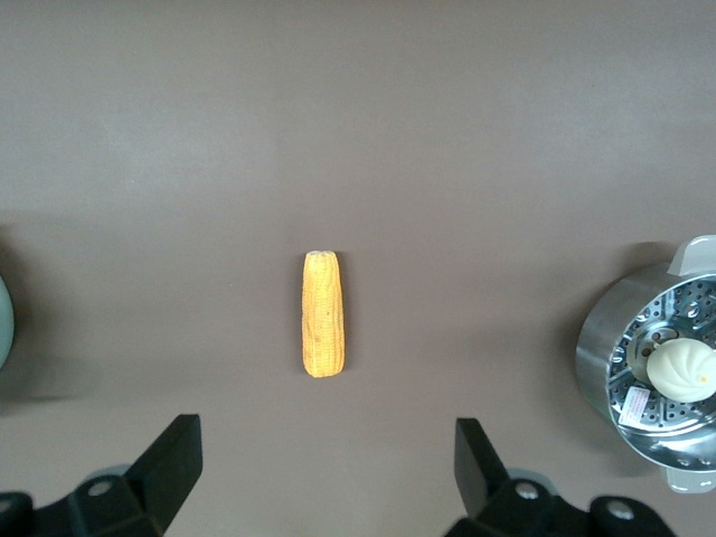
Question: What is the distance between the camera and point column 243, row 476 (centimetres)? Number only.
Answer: 59.3

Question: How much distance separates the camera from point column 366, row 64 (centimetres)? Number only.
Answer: 49.9

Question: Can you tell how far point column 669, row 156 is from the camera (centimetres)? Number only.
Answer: 51.4

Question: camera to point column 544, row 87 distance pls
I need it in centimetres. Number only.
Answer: 50.2

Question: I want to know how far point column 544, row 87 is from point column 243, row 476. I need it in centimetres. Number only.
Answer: 62.9

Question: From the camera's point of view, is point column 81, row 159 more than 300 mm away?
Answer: yes

